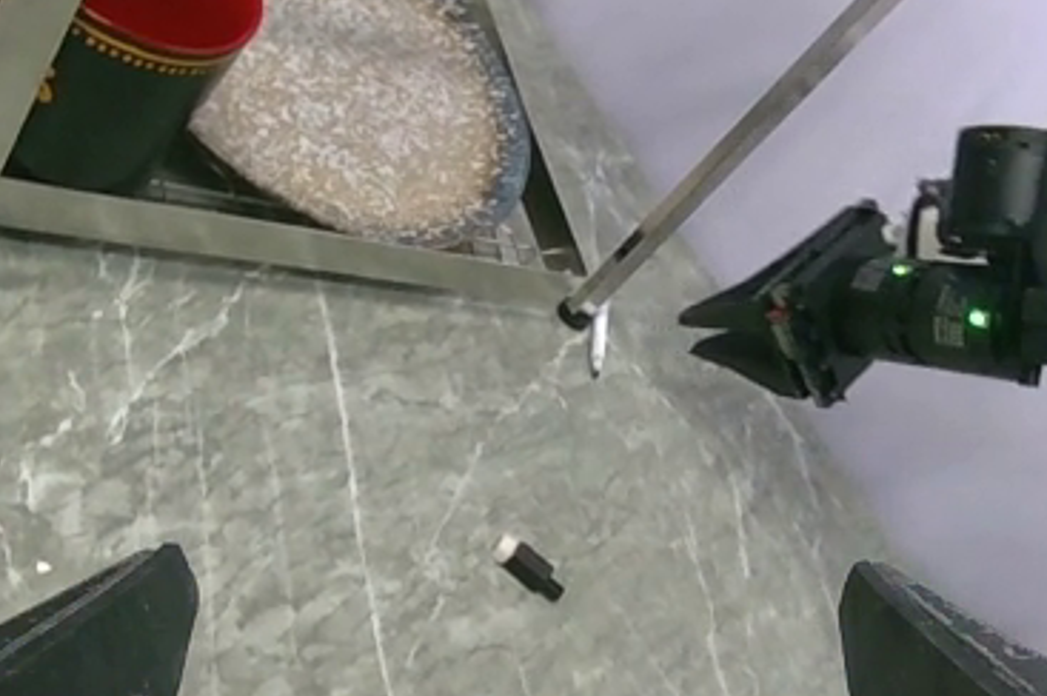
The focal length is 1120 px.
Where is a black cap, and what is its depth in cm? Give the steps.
Position in the image: (532, 569)
Edge pixels: (501, 543), (561, 596)
Apparent size = √((561 − 501)² + (596 − 543)²) = 80 px
Physical size ≈ 4.0 cm
Depth = focal length × physical size ÷ apparent size = 1120 × 4.0 ÷ 80 = 56.0 cm
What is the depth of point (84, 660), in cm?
11.6
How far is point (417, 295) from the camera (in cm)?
63.3
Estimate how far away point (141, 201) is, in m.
0.475
